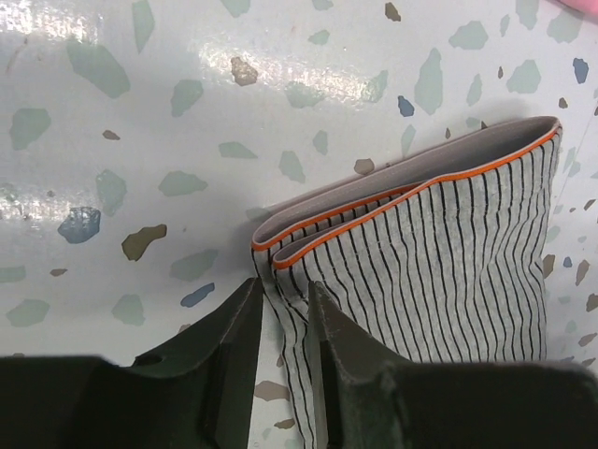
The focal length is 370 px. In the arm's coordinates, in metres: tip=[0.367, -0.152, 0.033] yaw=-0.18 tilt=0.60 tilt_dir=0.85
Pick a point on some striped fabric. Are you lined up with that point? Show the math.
Striped fabric: at (428, 257)
Where the gripper would land if it went straight down: (278, 277)
Gap right in the image: about 0.080 m
Gap up in the image: about -0.003 m
Image right, in the arm's axes = (cos(yaw), sin(yaw)) = (cos(-0.18), sin(-0.18)) = (0.984, -0.179)
Image up, in the arm's axes = (-sin(yaw), cos(yaw)) = (0.179, 0.984)
Move = gap right * image right + gap up * image up = 0.080 * (0.984, -0.179) + (-0.003) * (0.179, 0.984) = (0.078, -0.017) m
Goal = tip + move = (0.367, -0.152) + (0.078, -0.017) = (0.445, -0.169) m
Length of the move = sqrt(0.078^2 + (-0.017)^2) = 0.080 m
Lined up (within 0.02 m)? 0.080 >= 0.02, so no
